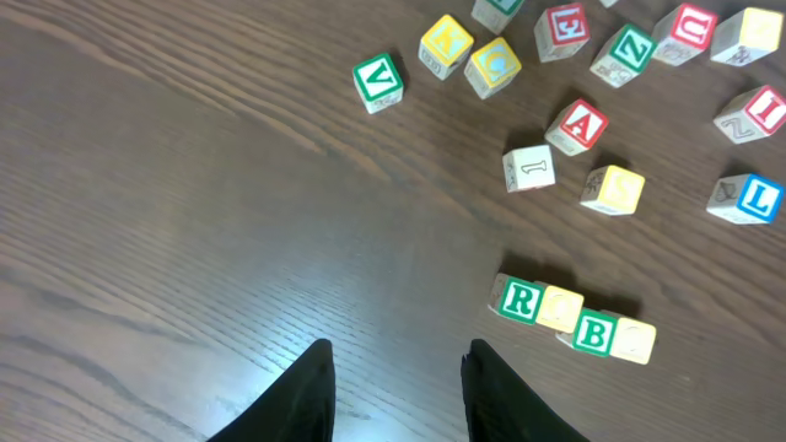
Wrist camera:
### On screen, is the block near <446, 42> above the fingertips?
yes

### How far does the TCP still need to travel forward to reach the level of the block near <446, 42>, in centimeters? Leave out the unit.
25.9

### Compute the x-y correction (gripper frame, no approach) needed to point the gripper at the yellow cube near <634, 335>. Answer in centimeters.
18.0 to the right, 13.7 down

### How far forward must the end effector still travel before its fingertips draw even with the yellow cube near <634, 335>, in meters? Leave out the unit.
0.160

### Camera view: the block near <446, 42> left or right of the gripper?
right

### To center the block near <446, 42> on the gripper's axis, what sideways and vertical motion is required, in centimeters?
3.8 to the right, 6.1 up

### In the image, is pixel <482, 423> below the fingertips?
yes

